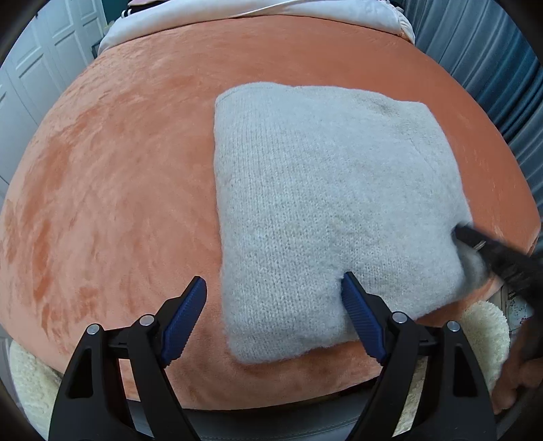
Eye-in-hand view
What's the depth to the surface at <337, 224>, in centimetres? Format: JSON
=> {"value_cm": 13}
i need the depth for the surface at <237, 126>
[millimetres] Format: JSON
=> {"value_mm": 165}
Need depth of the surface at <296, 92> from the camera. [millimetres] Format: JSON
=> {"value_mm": 191}
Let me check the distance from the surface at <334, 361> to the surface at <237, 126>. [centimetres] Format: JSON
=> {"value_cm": 21}
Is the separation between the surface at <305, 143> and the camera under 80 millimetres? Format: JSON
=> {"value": false}
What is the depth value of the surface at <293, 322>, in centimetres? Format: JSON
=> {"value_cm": 11}
